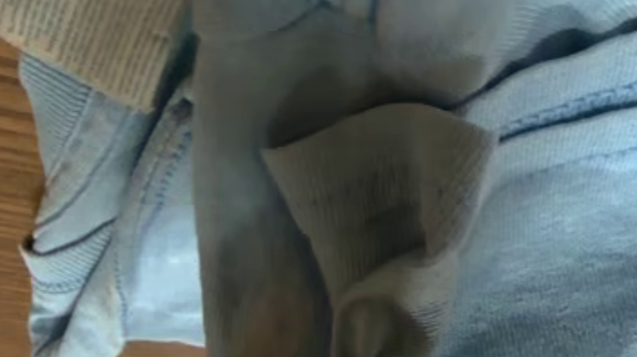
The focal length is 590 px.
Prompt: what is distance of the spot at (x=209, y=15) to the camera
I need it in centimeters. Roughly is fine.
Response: 11cm.

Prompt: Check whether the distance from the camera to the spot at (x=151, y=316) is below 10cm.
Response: No.

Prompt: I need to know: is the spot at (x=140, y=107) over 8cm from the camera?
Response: Yes.

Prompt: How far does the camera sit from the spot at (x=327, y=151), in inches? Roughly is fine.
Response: 5in.

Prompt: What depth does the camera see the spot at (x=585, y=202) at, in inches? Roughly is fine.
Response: 5in.

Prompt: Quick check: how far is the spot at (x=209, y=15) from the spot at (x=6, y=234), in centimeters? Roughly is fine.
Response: 10cm.

